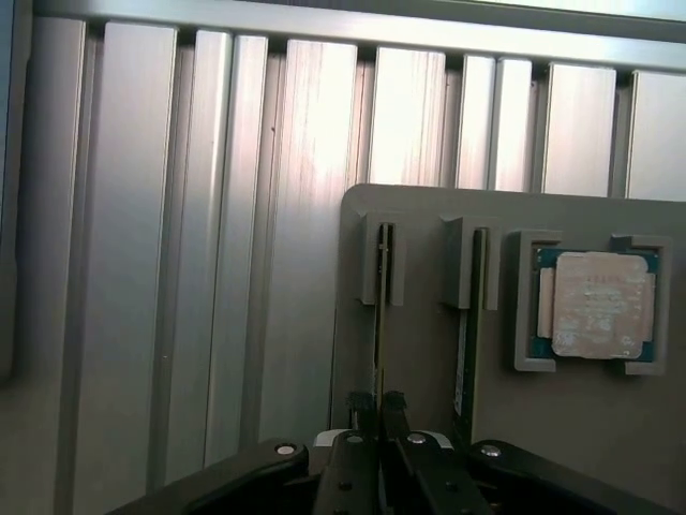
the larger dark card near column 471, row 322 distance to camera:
163 millimeters
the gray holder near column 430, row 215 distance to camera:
183 millimeters
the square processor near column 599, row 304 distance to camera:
171 millimeters
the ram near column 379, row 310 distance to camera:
161 millimeters
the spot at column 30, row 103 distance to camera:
181 millimeters
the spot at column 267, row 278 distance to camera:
188 millimeters
